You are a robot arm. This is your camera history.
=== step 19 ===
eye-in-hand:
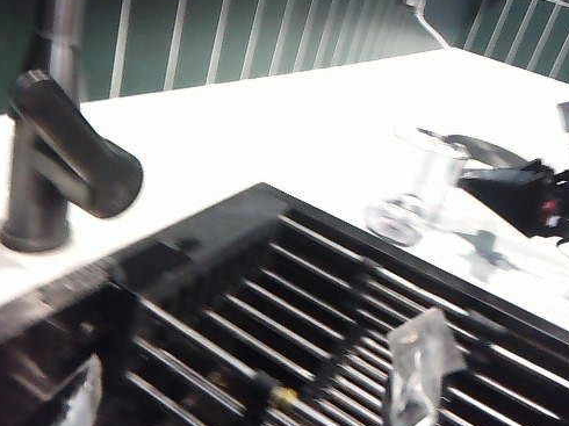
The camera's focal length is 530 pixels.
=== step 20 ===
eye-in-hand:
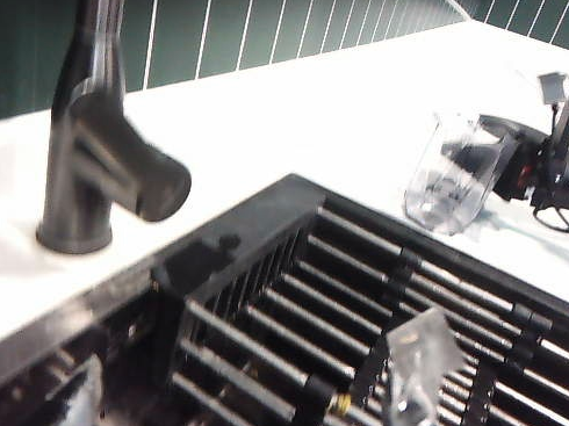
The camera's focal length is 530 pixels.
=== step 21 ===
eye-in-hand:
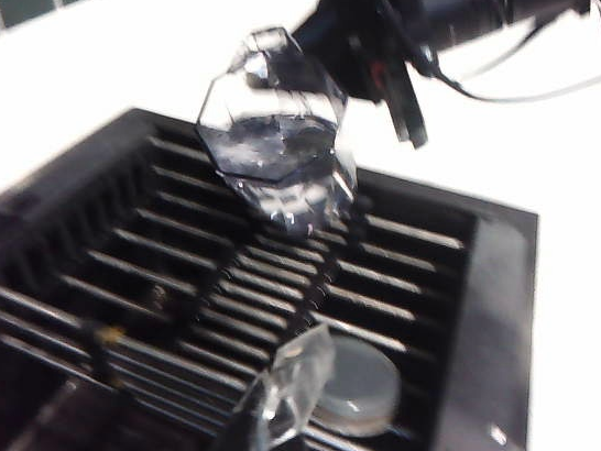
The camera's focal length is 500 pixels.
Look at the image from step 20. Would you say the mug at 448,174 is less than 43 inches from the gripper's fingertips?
yes

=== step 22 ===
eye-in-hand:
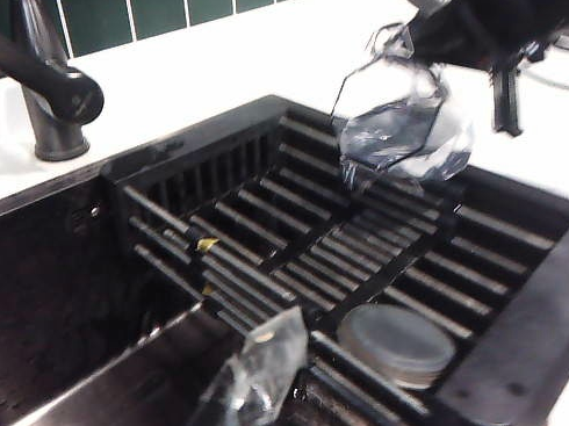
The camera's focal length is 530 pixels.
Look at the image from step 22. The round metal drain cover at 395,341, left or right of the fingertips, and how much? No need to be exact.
For the round metal drain cover at 395,341: 3 inches to the right.

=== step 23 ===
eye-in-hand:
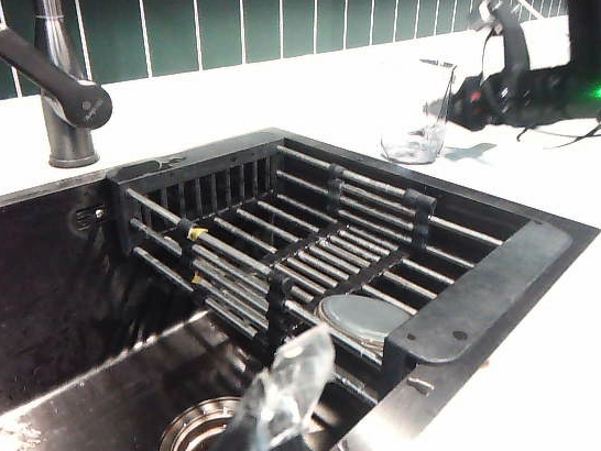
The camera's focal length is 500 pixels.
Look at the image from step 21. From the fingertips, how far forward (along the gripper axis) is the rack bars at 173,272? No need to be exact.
11 inches from the fingertips.

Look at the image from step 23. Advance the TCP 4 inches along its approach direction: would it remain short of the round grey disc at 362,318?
yes

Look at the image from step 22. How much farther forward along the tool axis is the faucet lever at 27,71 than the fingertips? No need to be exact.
12 inches ahead.

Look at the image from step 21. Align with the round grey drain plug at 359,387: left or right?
Going by the photo, right.

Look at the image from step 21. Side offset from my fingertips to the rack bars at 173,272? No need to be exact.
Close to 5 inches to the left.

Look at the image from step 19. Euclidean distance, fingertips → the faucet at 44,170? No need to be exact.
Distance is 10 inches.

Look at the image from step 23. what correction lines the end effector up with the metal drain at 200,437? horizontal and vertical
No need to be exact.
4 inches to the left and 13 inches down, then it's aligned.

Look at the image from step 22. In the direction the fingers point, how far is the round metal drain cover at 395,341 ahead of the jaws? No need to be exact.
8 inches forward.

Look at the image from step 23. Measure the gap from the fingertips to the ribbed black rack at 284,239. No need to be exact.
The fingertips are 17 inches from the ribbed black rack at 284,239.

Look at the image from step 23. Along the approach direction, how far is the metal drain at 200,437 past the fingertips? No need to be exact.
Something like 9 inches.

